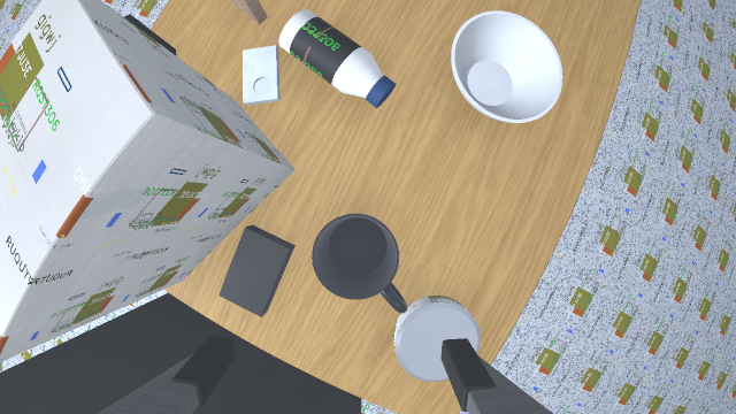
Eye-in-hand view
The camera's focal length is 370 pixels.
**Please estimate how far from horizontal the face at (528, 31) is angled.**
About 72 degrees.

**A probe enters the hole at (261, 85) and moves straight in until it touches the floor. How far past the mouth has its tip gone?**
About 0.4 cm.

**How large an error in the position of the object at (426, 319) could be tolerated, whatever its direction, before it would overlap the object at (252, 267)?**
About 12.5 cm.

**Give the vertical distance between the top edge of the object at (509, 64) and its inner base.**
About 5.9 cm.

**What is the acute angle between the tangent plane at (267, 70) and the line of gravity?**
About 89 degrees.

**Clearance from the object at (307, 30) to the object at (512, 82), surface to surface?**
About 5.5 cm.

